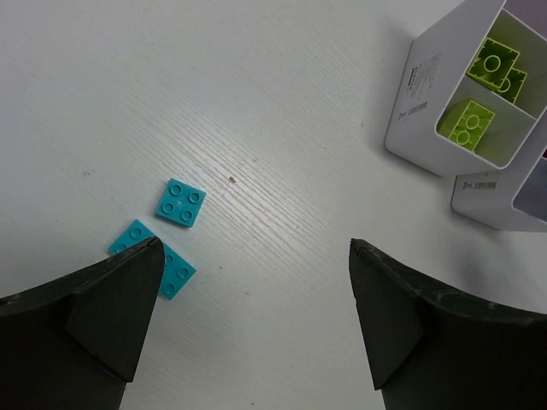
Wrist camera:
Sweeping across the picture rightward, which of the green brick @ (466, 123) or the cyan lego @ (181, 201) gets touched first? the cyan lego
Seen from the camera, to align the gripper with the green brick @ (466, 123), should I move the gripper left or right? right
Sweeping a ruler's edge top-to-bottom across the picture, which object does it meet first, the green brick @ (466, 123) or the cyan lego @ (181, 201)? the green brick
